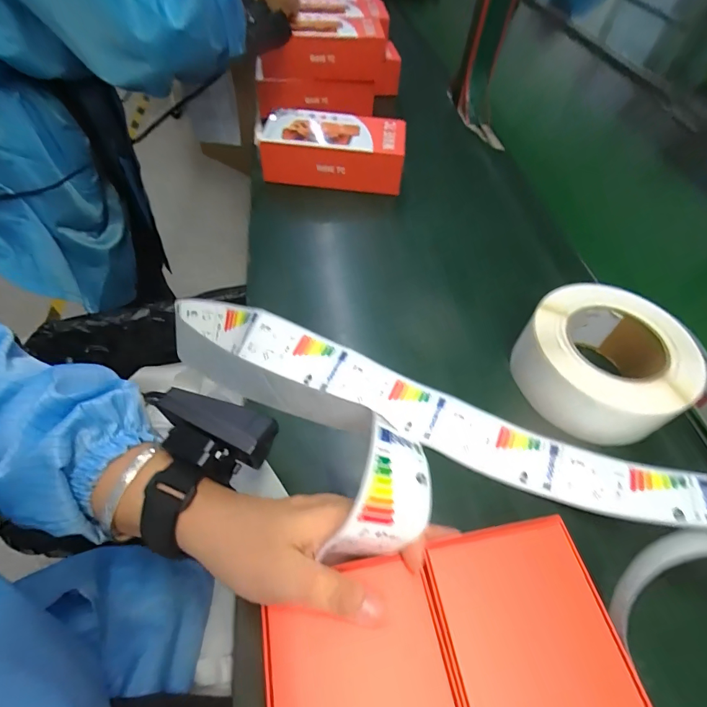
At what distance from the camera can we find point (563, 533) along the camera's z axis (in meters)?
0.246

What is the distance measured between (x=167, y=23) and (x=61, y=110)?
0.261 m

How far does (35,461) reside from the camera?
21.6 cm

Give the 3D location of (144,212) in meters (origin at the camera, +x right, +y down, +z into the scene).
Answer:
(-0.454, -0.307, 0.885)

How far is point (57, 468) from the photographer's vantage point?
21.6 cm

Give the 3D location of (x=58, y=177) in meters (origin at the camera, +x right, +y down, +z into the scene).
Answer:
(-0.415, -0.248, 0.572)

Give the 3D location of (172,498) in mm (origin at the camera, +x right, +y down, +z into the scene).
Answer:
(-99, 79, 221)

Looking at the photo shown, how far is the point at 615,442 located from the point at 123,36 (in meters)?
0.598

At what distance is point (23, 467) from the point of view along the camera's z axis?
218mm

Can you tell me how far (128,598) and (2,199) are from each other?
0.568 m

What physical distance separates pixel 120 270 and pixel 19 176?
21.3cm

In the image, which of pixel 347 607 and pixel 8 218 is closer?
pixel 347 607

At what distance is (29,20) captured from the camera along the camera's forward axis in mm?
423

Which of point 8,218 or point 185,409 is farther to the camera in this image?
point 8,218

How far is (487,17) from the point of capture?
0.608 meters

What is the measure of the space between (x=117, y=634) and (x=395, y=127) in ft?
2.005

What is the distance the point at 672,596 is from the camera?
0.942ft

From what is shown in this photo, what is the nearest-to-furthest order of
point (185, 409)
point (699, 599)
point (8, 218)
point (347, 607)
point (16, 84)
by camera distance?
point (347, 607) → point (185, 409) → point (699, 599) → point (16, 84) → point (8, 218)

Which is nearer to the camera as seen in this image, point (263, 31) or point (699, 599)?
point (699, 599)

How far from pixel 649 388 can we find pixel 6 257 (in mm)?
824

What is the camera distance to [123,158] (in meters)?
0.744

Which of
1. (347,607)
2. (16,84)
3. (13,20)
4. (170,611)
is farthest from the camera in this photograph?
(16,84)

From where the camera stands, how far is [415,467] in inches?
8.91
